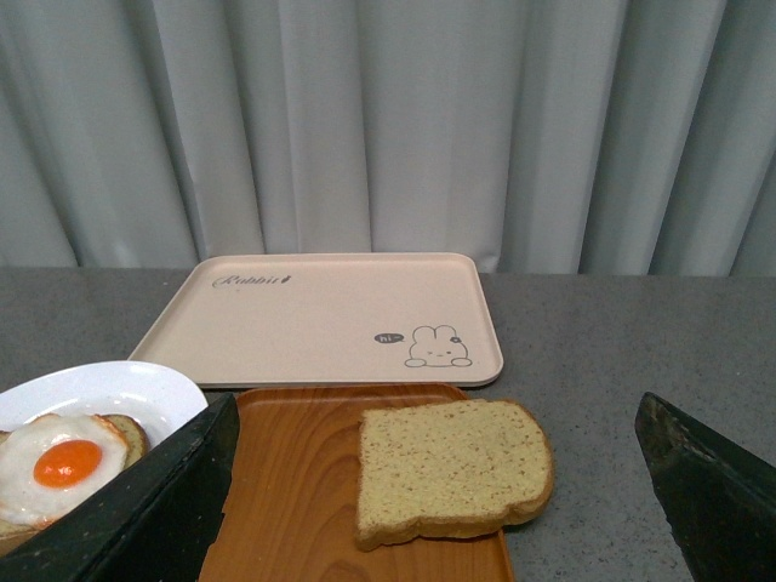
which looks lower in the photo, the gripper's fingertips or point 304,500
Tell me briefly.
In the photo, point 304,500 appears lower than the gripper's fingertips.
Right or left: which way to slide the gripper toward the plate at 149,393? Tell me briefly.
From what I can see, left.
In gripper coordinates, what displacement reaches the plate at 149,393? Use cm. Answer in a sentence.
Shift 22.3 cm left, 22.1 cm down and 25.3 cm forward.
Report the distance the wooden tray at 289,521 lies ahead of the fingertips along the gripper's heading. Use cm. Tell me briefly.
Something like 14.0 cm.
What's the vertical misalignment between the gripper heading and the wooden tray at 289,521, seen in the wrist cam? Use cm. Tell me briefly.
About 24.1 cm down.
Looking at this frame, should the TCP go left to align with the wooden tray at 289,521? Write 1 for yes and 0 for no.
1
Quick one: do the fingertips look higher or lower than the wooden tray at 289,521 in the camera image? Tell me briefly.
In the camera image, the fingertips appear higher than the wooden tray at 289,521.
